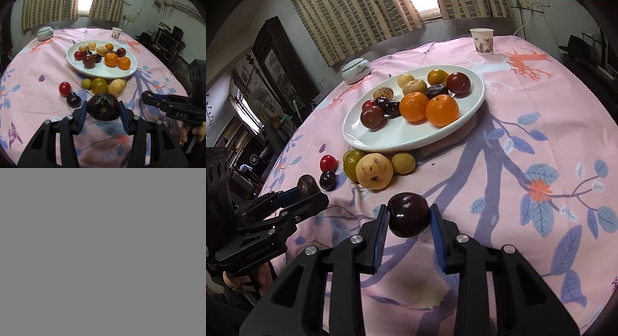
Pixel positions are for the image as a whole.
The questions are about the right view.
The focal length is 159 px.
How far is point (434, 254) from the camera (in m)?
0.12
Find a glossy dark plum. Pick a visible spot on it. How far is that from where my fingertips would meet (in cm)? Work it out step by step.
Where the fingertips would meet: pixel (411, 212), depth ≈ 12.9 cm
Glossy dark plum: pixel (408, 218), depth ≈ 10.5 cm
Ahead = object depth - fingertip depth = 10.5 - 12.9 = -2.4 cm
Right of the fingertips ≈ -0.2 cm
Down from the fingertips ≈ -0.3 cm
Distance = √(ahead² + right² + down²) = √((-2.4)² + (-0.2)² + (-0.3)²) = 2.4 cm
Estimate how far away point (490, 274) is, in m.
0.09
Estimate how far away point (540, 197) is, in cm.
11.2
